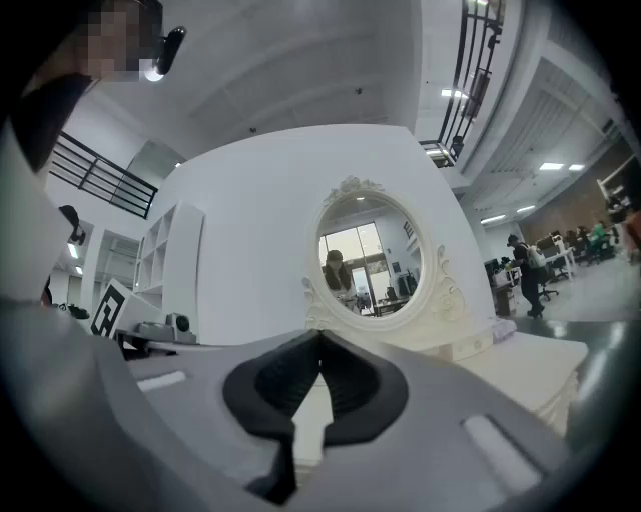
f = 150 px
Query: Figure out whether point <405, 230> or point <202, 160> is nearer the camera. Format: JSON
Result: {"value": "point <405, 230>"}
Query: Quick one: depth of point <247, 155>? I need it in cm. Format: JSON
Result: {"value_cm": 115.1}
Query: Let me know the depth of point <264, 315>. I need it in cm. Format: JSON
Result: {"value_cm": 70.3}
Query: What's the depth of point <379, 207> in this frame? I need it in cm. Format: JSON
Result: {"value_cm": 68.3}
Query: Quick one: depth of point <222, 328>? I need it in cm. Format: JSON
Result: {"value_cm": 77.7}
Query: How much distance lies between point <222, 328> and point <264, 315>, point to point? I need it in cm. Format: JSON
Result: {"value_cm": 35.8}
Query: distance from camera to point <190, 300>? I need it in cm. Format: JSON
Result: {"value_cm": 87.5}
